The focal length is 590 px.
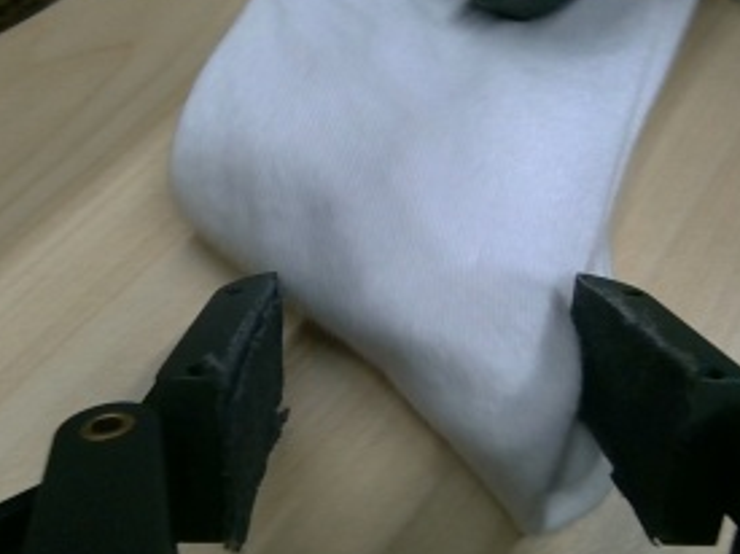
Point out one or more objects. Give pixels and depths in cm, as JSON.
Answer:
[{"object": "soft white cloth sock", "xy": [437, 213], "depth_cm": 9.3}]

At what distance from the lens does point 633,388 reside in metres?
0.074

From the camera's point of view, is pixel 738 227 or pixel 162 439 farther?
pixel 738 227

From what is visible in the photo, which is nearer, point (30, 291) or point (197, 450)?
point (197, 450)

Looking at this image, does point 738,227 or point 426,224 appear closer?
point 426,224

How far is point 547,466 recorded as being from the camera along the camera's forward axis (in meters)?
0.083

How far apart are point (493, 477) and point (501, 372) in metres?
0.023

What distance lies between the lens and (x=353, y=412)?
0.357 ft

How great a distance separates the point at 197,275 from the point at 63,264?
27mm

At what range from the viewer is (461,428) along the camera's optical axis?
0.299 ft

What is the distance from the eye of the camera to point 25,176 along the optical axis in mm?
125

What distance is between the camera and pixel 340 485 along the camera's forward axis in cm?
10.3

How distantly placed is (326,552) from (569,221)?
6.9 cm

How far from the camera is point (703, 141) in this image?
0.464ft

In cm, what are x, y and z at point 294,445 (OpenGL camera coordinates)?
(-1.4, -3.0, -10.6)

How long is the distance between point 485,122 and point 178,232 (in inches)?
2.58

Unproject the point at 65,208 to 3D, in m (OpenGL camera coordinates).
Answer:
(-0.064, 0.014, -0.122)

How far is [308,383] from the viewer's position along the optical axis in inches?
4.35
